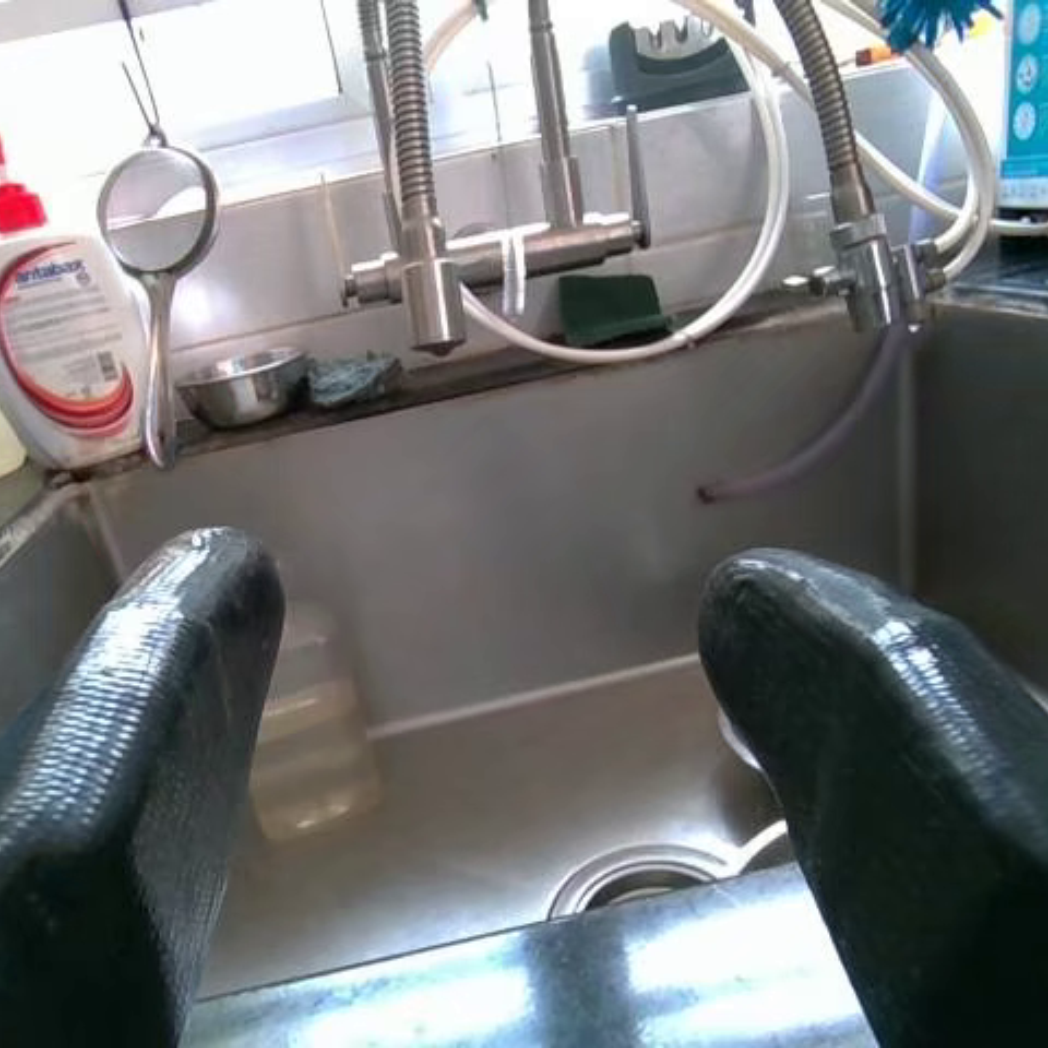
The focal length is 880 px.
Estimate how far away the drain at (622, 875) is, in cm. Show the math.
Actual size ≈ 8.3 cm
Endpoints: (556, 891), (712, 855)
Size in pixels = √((712 - 556)² + (891 - 855)²) = 160 px
Depth = focal length × actual size / size in pixels = 880 × 8.3 / 160 = 45.7 cm
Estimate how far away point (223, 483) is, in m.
0.53
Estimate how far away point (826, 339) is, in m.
0.54
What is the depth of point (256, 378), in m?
0.52
